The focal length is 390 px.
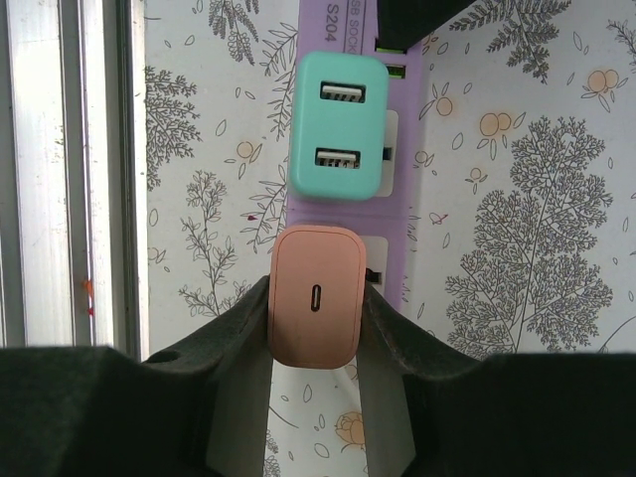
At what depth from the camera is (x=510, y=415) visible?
34mm

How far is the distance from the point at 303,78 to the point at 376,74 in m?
0.020

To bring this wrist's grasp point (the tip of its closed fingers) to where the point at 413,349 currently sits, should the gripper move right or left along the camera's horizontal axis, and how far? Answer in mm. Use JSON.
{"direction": "right", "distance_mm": 21}

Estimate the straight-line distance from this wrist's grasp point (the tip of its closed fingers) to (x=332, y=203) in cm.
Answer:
3.3

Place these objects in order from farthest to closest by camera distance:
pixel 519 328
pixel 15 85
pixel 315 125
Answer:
pixel 519 328, pixel 15 85, pixel 315 125

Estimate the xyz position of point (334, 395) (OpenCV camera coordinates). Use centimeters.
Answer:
(0.7, 7.8, 19.3)

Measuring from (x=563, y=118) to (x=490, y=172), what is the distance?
4.6 cm

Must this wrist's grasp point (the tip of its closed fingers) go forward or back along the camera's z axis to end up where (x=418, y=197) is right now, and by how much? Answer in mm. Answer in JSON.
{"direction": "forward", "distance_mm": 39}

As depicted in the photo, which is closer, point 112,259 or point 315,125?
point 315,125

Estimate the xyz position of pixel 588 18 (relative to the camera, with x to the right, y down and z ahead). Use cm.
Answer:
(13.1, -10.7, 18.9)

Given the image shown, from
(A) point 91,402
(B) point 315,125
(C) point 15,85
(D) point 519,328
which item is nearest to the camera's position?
(A) point 91,402

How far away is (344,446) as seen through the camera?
0.642 ft

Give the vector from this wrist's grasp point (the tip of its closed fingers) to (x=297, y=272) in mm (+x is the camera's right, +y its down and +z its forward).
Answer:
(-5, -9, -37)

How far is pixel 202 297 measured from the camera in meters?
0.182

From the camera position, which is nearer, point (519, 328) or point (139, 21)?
point (139, 21)

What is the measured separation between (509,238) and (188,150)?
161mm

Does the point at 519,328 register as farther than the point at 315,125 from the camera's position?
Yes

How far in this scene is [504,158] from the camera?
191 mm

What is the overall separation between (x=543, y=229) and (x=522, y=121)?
0.055m

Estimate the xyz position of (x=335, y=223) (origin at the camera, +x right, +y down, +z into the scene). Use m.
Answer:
(0.006, -0.005, 0.154)

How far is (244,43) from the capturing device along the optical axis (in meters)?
0.175

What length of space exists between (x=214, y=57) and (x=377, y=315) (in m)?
0.139

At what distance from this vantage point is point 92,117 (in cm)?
17.3

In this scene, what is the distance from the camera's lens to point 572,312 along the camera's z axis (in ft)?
0.662

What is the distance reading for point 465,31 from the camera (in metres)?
0.184

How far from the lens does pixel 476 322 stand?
0.197 meters

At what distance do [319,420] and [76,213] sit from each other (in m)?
0.151
